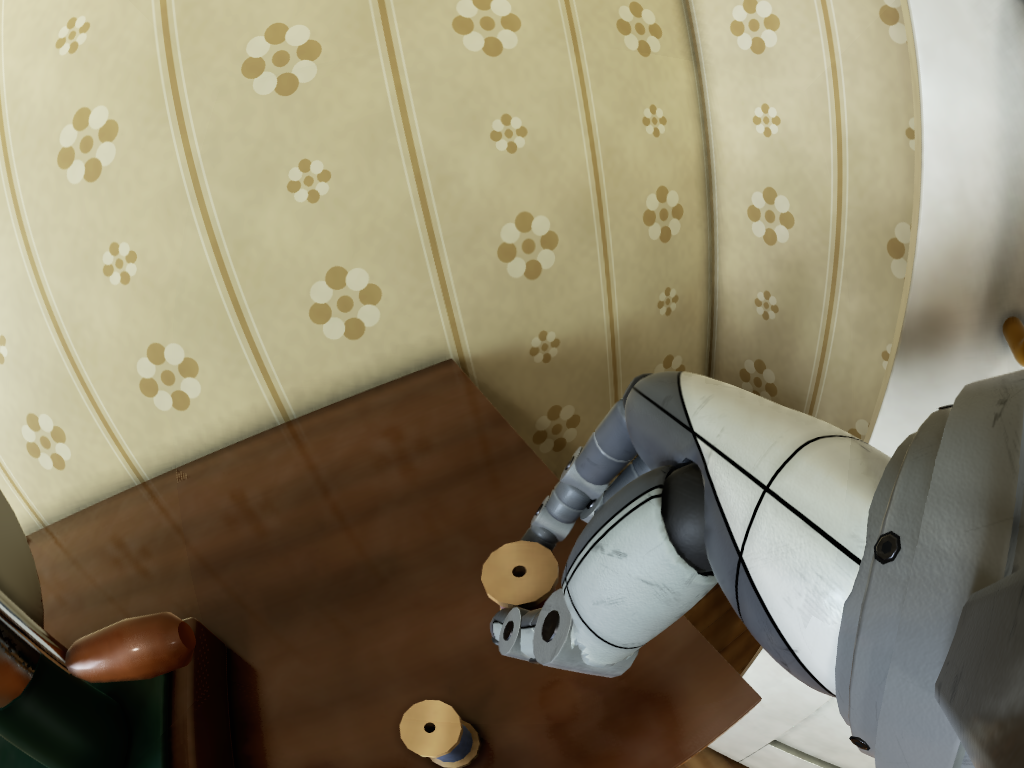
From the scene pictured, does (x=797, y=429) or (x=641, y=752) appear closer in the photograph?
(x=797, y=429)

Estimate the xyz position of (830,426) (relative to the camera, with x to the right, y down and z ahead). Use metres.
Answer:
(0.061, 0.008, 0.067)

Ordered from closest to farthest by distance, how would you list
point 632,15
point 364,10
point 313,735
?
point 313,735
point 364,10
point 632,15

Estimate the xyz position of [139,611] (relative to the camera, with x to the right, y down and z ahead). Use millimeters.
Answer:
(-358, 219, 265)

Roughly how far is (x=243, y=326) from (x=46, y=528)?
0.522m

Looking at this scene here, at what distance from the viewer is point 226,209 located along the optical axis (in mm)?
395

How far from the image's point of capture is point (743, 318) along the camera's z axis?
0.729 metres

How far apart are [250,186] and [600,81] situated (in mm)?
492

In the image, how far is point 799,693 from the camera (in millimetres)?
350

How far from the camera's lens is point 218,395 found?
0.474 meters

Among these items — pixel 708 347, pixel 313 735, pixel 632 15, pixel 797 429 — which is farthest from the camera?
pixel 708 347

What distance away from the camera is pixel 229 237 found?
410mm

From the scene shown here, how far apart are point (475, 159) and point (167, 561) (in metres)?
0.590

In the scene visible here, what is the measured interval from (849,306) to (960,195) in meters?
0.490

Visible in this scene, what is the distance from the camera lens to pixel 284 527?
1.167 ft

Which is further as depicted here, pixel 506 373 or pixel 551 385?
pixel 551 385

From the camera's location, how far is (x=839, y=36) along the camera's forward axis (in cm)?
32.1

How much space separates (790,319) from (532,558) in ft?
2.221

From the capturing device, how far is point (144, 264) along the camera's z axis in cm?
36.9

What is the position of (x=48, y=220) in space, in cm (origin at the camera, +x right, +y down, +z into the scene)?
(-55.8, -19.7, 27.6)

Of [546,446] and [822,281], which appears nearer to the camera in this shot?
[822,281]

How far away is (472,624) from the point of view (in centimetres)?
25.4

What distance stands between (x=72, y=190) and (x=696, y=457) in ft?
2.093
